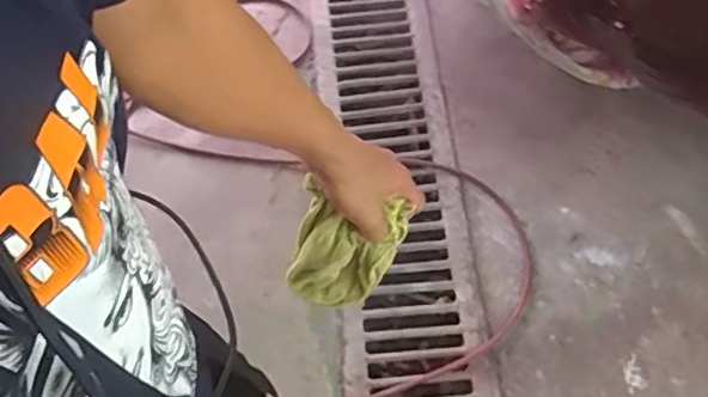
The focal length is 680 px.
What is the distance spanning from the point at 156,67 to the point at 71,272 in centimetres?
18.3

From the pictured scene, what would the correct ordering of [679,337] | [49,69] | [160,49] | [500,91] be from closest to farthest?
1. [49,69]
2. [160,49]
3. [679,337]
4. [500,91]

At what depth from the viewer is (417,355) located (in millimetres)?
1376

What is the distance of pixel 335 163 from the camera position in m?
0.57

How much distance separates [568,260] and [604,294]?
0.10 m

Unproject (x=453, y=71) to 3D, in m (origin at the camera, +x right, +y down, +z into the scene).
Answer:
(0.252, -0.321, 1.726)

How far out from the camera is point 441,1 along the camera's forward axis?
5.932 feet

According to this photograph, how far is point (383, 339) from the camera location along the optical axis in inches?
54.74

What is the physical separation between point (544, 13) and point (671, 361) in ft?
2.42

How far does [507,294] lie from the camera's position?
1.39 m

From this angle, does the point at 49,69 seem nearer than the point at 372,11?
Yes

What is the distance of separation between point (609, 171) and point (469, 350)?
524 mm

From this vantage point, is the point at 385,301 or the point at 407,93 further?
the point at 407,93

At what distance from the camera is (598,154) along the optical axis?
1546mm

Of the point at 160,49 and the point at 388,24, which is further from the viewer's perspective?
the point at 388,24

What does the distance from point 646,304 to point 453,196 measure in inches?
17.62

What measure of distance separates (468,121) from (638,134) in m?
0.38

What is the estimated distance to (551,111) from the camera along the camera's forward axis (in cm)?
163.4

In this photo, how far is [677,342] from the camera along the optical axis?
4.385 feet

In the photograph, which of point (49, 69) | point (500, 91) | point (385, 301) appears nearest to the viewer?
point (49, 69)

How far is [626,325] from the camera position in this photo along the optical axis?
1.35m

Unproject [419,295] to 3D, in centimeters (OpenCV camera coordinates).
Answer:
(14.1, 21.0, 147.7)

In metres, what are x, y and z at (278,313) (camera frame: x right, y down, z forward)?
(-0.150, 0.229, 1.355)
